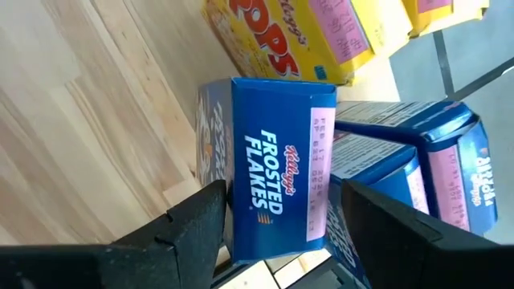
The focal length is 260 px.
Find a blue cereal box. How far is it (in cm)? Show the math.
Pixel: (265, 117)
Edge pixels: (256, 260), (268, 79)
Span in the image = √((268 - 256)² + (260 - 79)²) = 181 px
Actual span ≈ 7.1 cm
Depth = focal length · actual span / span in the image = 260 · 7.1 / 181 = 10.2 cm
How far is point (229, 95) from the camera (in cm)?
9.6
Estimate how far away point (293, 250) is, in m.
0.11
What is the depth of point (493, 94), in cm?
178.9
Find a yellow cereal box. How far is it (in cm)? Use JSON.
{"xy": [311, 40], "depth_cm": 10.6}
